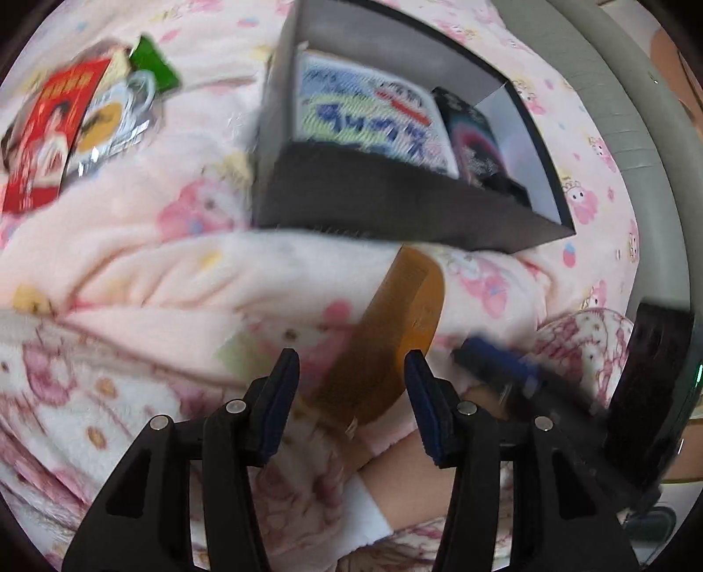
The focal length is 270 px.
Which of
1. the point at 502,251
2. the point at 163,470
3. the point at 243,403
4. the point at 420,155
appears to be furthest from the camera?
the point at 502,251

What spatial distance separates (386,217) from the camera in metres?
0.162

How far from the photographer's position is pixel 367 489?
0.153 meters

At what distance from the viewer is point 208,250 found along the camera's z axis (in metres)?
0.144

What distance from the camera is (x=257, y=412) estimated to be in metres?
0.073

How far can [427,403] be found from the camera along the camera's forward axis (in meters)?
0.080

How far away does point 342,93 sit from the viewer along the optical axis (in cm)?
18.5

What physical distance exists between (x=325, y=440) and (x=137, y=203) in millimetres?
186

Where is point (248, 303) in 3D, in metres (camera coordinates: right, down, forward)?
(-0.058, 0.009, 0.146)

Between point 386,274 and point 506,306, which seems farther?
point 506,306

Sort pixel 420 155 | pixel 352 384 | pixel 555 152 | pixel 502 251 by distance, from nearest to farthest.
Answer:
pixel 352 384 → pixel 420 155 → pixel 502 251 → pixel 555 152

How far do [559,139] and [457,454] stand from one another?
51.0cm

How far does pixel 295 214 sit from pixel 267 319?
0.203 ft

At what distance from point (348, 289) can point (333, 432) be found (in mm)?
88

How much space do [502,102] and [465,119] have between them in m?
0.091

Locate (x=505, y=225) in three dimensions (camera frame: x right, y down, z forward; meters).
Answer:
(0.119, -0.047, 0.180)

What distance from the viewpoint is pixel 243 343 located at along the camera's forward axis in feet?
0.452

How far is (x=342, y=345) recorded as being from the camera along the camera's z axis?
157 mm

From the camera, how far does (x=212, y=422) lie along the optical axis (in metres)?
0.065

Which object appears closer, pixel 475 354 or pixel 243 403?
pixel 243 403

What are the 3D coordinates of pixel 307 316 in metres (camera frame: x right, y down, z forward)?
(-0.025, 0.017, 0.155)

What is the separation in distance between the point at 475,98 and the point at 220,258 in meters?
0.384

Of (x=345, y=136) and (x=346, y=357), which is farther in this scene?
(x=345, y=136)
